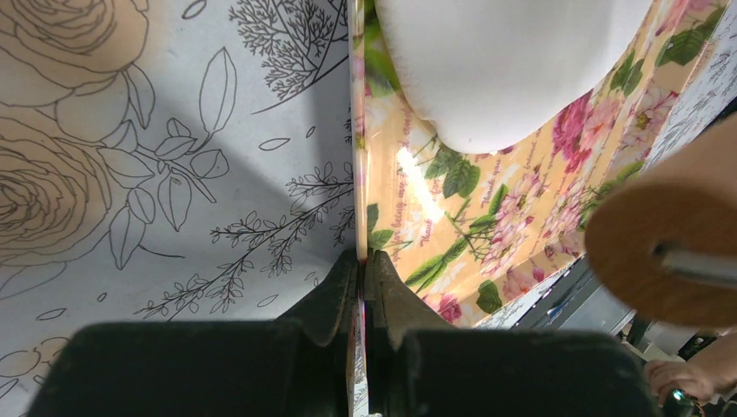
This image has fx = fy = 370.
Depth of point (x=17, y=107) from the viewer? Round it.
It's roughly 3 in from the lens.
Quick one: depth of point (x=91, y=51)? Round it.
Point (x=91, y=51) sits about 3 in away.
Work out how far point (x=470, y=287) is from the camera's viewpoint. Round it.
Somewhere near 9 in.
Between point (x=477, y=393) and point (x=482, y=274), which is nearer the lens?
Should be point (x=477, y=393).
Point (x=720, y=288) or point (x=123, y=129): which one is farther away from the camera?
I think point (x=123, y=129).
